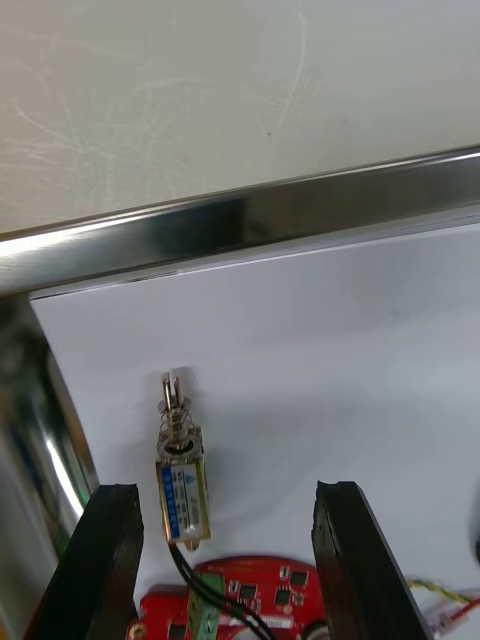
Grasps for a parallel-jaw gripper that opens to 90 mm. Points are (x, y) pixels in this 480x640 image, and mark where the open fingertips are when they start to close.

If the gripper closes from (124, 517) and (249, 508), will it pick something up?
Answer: Yes

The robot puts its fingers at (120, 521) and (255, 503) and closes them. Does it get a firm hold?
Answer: Yes

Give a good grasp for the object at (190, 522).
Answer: [[125, 464], [238, 454]]

